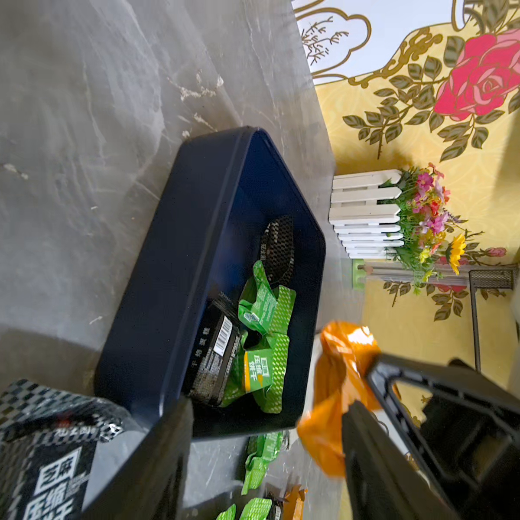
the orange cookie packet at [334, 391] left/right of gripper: right
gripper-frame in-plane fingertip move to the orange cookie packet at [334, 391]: 0.043 m right; 0.059 m down
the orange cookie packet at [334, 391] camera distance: 0.172 m
